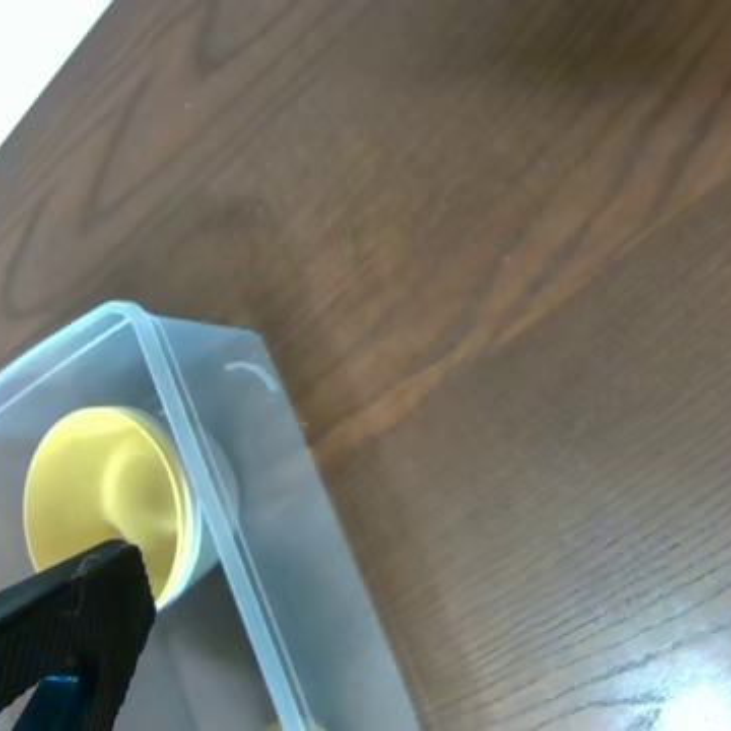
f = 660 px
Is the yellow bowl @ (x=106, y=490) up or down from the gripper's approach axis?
You'd move down.
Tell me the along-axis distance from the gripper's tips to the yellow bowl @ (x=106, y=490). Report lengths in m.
That'd be 0.230 metres.
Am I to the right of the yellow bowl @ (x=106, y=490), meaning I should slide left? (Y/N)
Y
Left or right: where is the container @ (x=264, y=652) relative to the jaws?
The container @ (x=264, y=652)? left.
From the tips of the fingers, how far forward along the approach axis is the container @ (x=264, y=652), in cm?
Around 12.6 centimetres to go.
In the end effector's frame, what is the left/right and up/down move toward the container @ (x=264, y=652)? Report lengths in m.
It's 0.080 metres to the left and 0.152 metres down in the gripper's frame.
